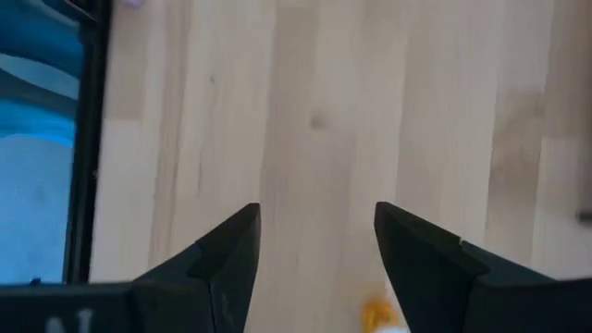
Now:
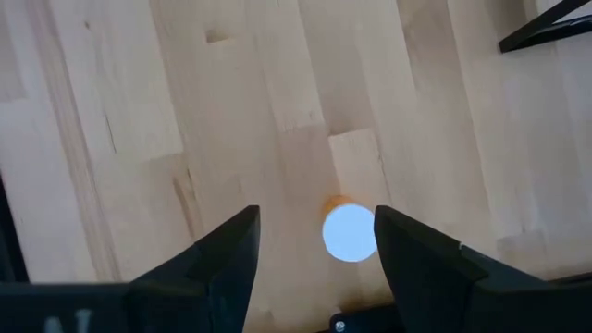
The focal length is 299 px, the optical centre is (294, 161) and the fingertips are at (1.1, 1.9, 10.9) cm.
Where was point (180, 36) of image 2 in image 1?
[287, 113]
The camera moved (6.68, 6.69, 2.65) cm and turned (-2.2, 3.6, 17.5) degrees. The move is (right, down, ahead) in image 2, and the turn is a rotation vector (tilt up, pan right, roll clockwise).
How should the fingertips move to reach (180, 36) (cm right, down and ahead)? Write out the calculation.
In image 1: (287, 113)
Lens distortion: small
Without the rotation = (287, 113) rotated by (2.2, -3.6, -17.5) degrees = (252, 108)
Shift in x = 252 - 180 = 72 px
Pixels from centre = 252 - 294 = -42 px
Depth = (focal length × move right - pixels from centre × move ahead) / shift = (299 × 6.68 - (-42) × 2.65) / 72 = (1997.32 - (-111.3)) / 72 = 2108.62 / 72 = 29.3 cm
Right of the camera ≈ -11.3 cm
Down from the camera ≈ -12.4 cm
Offset = (right, down, depth) - fingertips = (-11.3, -12.4, 29.3) - (1.1, 1.9, 10.9) = (-12.4, -14.3, 18.4) cm
Would the fingertips close on that exact spot? no
